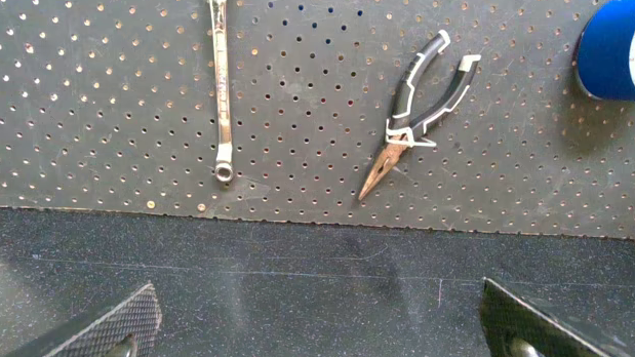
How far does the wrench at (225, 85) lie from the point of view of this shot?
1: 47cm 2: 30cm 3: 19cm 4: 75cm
2: 30cm

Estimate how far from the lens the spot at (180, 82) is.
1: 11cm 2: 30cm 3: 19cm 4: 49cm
2: 30cm

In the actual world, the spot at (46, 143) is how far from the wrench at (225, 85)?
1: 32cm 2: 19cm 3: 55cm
2: 19cm

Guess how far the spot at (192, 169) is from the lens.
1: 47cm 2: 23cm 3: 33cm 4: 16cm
3: 33cm

